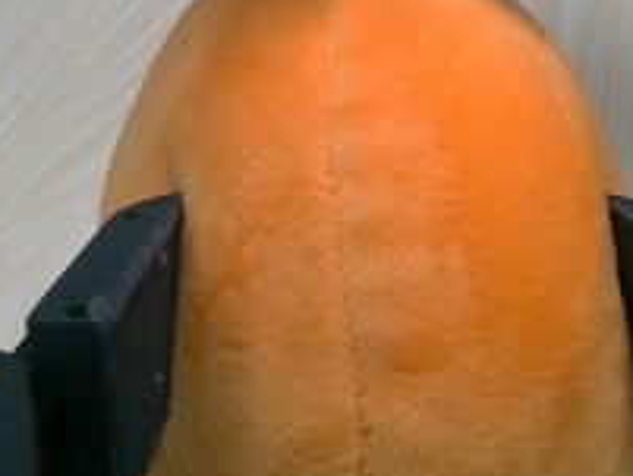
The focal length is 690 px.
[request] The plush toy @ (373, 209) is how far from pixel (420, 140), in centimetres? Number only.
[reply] 1.1
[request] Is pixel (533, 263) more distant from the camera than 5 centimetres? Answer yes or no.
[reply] yes
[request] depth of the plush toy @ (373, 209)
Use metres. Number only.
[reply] 0.078
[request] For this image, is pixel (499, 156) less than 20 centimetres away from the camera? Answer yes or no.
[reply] yes
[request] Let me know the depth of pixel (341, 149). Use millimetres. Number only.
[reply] 81
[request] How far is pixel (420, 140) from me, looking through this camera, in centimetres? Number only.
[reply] 8.1
